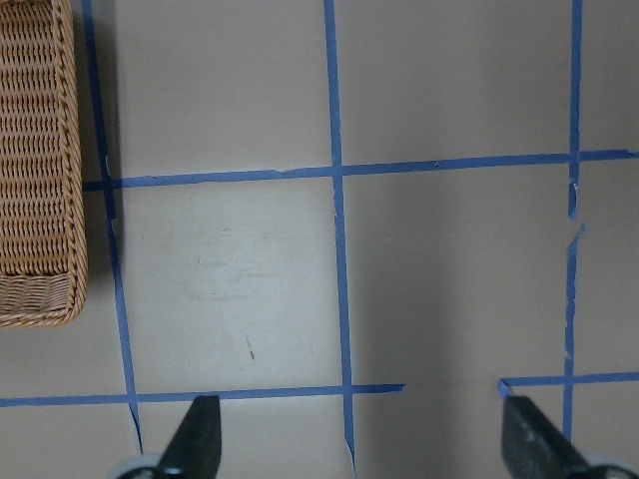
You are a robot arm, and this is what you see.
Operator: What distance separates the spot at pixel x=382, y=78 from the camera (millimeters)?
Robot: 461 millimeters
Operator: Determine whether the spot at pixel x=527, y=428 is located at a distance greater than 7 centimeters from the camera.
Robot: yep
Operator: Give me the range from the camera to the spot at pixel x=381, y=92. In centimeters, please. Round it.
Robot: 46 centimeters
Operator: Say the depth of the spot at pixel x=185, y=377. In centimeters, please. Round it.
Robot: 51 centimeters
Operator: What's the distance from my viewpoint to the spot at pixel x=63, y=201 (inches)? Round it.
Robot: 18 inches
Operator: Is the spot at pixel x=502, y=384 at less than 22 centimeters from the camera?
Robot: nope
